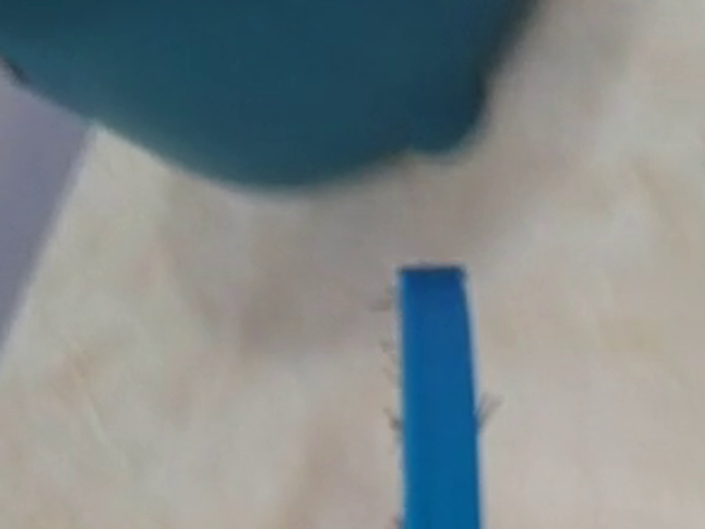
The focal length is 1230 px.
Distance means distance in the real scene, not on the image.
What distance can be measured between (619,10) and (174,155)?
0.180 meters

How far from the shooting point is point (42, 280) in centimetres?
68.1

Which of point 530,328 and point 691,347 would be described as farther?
point 530,328

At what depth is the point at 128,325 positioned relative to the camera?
59.8cm

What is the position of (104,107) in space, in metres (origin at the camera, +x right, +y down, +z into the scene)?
(-0.090, -0.057, 0.444)

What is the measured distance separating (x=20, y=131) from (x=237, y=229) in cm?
22.7

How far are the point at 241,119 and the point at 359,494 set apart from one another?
0.143 m

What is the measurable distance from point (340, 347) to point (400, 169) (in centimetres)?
7.9

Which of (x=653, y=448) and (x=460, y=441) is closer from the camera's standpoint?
(x=460, y=441)

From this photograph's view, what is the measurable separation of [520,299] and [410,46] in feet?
0.327

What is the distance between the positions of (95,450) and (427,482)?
0.451 metres

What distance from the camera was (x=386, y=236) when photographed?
0.492m

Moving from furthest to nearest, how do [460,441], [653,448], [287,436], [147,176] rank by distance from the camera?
[147,176] > [287,436] > [653,448] > [460,441]

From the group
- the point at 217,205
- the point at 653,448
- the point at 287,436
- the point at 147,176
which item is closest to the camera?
the point at 653,448

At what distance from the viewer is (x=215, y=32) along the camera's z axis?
0.410m

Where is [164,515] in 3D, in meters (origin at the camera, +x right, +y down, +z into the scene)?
(-0.080, 0.107, 0.515)

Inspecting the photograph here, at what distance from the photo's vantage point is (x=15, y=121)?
727 millimetres

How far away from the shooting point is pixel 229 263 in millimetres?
561

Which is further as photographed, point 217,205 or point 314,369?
point 217,205

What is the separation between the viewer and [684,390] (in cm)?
36.5

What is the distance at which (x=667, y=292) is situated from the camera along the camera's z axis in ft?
1.265

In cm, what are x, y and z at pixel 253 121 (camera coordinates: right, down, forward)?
(-3.6, -5.2, 44.8)

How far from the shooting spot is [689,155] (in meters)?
0.403
